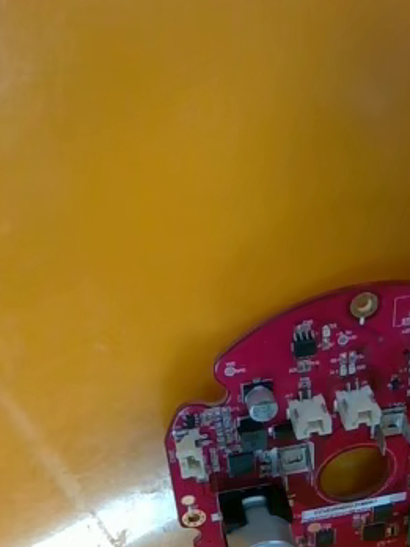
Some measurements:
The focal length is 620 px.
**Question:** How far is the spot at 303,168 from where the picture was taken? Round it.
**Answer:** 5 inches

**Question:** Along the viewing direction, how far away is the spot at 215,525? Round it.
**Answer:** 6 inches

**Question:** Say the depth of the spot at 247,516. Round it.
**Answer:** 6 inches

